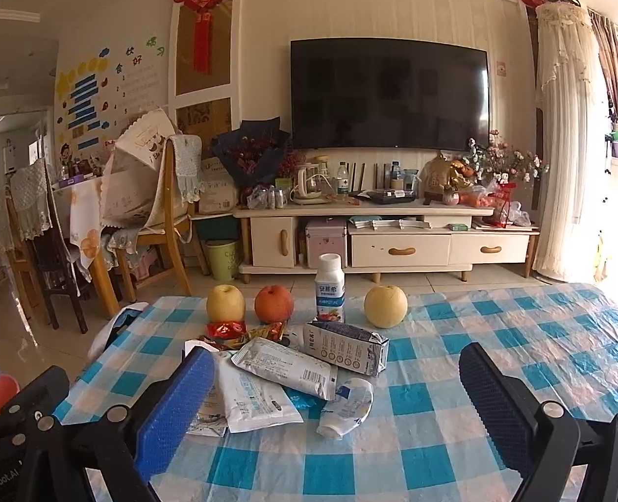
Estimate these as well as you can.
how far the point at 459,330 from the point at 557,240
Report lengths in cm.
A straight line from the point at 459,330 to the point at 557,240 would be 146.8cm long.

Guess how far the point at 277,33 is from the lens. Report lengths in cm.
The point at 277,33 appears at a camera distance of 154.2cm.

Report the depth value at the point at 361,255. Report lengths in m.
In this image, the depth of the point at 361,255 is roughly 1.605m.

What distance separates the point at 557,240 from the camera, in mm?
In this image, the depth of the point at 557,240 is roughly 1335mm.

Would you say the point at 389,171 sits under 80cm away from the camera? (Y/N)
N.

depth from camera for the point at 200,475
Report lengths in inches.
The estimated depth of the point at 200,475 from the camera is 10.2in.

